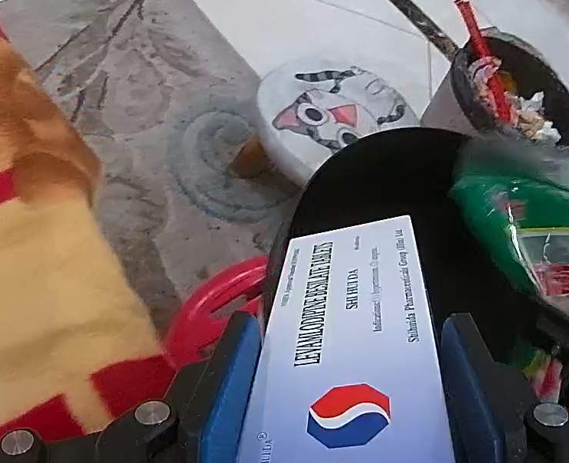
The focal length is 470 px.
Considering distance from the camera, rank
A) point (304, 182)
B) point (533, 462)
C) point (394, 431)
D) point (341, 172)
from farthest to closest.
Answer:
point (304, 182)
point (341, 172)
point (394, 431)
point (533, 462)

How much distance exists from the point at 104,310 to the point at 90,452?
8.4 centimetres

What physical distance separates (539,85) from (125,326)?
0.776 meters

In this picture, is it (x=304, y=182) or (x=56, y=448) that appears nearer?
(x=56, y=448)

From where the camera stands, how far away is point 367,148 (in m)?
0.236

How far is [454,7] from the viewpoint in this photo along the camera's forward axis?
123.3cm

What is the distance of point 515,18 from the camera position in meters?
1.328

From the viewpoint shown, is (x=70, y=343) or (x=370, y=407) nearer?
(x=370, y=407)

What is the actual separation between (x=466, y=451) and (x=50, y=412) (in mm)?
121

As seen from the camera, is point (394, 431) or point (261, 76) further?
point (261, 76)

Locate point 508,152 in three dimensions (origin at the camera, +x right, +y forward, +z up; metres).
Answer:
(0.105, 0.202, 0.037)

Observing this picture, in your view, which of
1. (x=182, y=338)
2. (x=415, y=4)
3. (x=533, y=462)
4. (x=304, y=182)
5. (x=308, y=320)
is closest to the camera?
(x=533, y=462)

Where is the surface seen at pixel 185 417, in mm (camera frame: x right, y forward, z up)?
(-19, 83, -35)

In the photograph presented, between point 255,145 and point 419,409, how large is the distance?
0.684 meters

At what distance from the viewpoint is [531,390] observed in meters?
0.080

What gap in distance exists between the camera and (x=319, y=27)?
3.308 ft

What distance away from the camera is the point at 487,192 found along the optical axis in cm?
19.2

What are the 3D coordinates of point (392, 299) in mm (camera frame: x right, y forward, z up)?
(29, 125, -19)

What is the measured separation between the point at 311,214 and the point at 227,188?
0.545m

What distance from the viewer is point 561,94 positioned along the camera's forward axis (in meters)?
0.665

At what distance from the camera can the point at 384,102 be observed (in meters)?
0.695

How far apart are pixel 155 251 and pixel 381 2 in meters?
0.892

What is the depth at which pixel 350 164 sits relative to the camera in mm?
234
